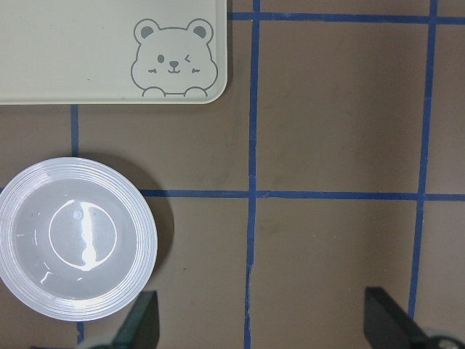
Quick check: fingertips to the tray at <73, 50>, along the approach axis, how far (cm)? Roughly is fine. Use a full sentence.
Measured along the approach axis, the fingertips are short of the tray at <73, 50> by 31 cm.
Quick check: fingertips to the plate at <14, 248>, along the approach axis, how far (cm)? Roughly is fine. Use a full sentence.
Measured along the approach axis, the fingertips are short of the plate at <14, 248> by 29 cm.
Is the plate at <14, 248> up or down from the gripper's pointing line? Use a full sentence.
In the gripper frame, the vertical direction toward the plate at <14, 248> is down.
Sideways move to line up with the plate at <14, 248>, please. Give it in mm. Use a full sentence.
Laterally, the plate at <14, 248> lies away from the gripper tips by 309 mm left.
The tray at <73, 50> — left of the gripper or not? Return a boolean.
True
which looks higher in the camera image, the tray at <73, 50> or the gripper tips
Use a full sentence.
The tray at <73, 50> is higher in the camera image.
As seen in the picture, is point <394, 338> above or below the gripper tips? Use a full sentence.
In the picture, point <394, 338> is below the gripper tips.
